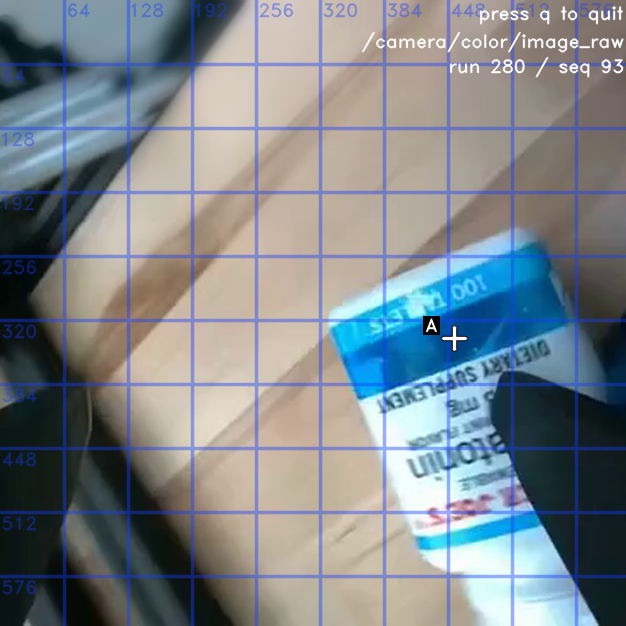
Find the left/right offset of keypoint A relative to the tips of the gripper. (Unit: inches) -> 1.2 to the right
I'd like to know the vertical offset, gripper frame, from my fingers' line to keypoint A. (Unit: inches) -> 0.4 up
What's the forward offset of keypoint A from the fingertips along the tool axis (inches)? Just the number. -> 0.4
